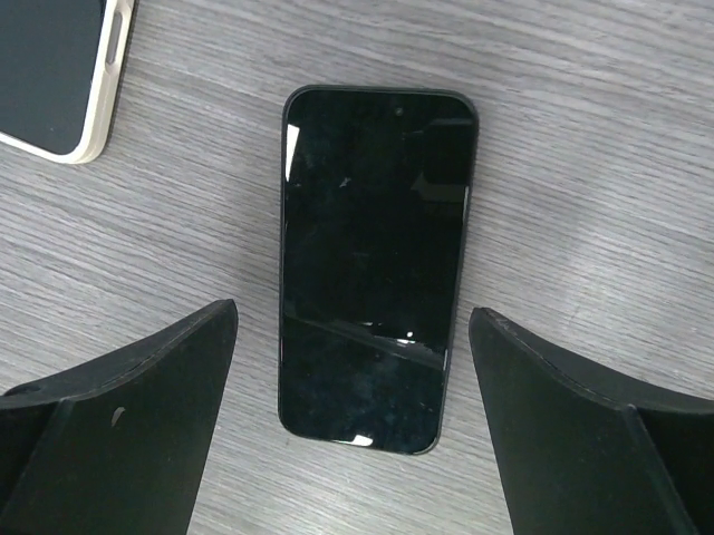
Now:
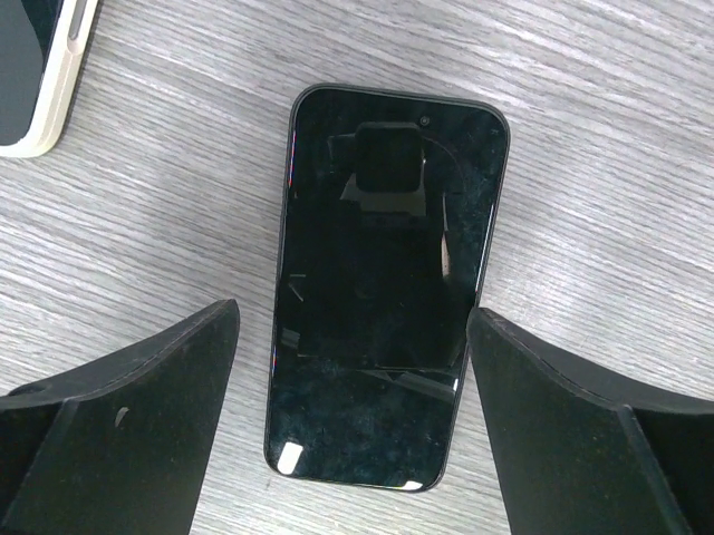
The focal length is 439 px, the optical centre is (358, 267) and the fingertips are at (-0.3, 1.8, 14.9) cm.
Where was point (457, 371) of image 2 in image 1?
[445, 341]
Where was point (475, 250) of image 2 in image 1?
[454, 227]
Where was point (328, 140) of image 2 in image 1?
[316, 134]
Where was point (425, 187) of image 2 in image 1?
[403, 171]
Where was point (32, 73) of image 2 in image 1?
[81, 93]
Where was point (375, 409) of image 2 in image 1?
[372, 376]
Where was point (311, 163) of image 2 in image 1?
[303, 154]
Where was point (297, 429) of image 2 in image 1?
[304, 394]
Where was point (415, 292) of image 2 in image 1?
[401, 268]
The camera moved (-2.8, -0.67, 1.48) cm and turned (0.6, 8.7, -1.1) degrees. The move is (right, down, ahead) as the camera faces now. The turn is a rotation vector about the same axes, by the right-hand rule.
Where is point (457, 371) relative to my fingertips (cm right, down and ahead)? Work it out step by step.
Same point in image 1: (445, 341)
Lens distortion: small
Without the rotation = (445, 341) rotated by (-0.6, -8.7, 1.1) degrees = (376, 345)
Parallax in x = 376 - 457 = -81 px
Pixels from centre = 376 - 358 = 18 px
Depth = (focal length × move right - pixels from centre × move ahead) / parallax = (439 × (-2.8) - 18 × 1.48) / (-81) = (-1229.2 - 26.64) / (-81) = -1255.84 / (-81) = 15.5 cm
Right of the camera = (x - centre x) × depth / focal length = (457 - 358) × 15.5 / 439 = 3.5 cm
Down from the camera = (y - centre y) × depth / focal length = (371 - 267) × 15.5 / 439 = 3.7 cm
From the fingertips = (right, down, depth) - fingertips = (3.5, 3.7, 15.5) - (-0.3, 1.8, 14.9) = (3.8, 1.9, 0.6) cm
Between the fingers? maybe
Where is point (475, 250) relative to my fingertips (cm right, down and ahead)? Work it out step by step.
Same point in image 1: (454, 227)
Lens distortion: small
Without the rotation = (454, 227) rotated by (-0.6, -8.7, 1.1) degrees = (387, 234)
Parallax in x = 387 - 475 = -88 px
Pixels from centre = 387 - 358 = 29 px
Depth = (focal length × move right - pixels from centre × move ahead) / parallax = (439 × (-2.8) - 29 × 1.48) / (-88) = (-1229.2 - 42.92) / (-88) = -1272.12 / (-88) = 14.5 cm
Right of the camera = (x - centre x) × depth / focal length = (475 - 358) × 14.5 / 439 = 3.9 cm
Down from the camera = (y - centre y) × depth / focal length = (250 - 267) × 14.5 / 439 = -0.6 cm
From the fingertips = (right, down, depth) - fingertips = (3.9, -0.6, 14.5) - (-0.3, 1.8, 14.9) = (4.2, -2.4, -0.4) cm
Between the fingers? no
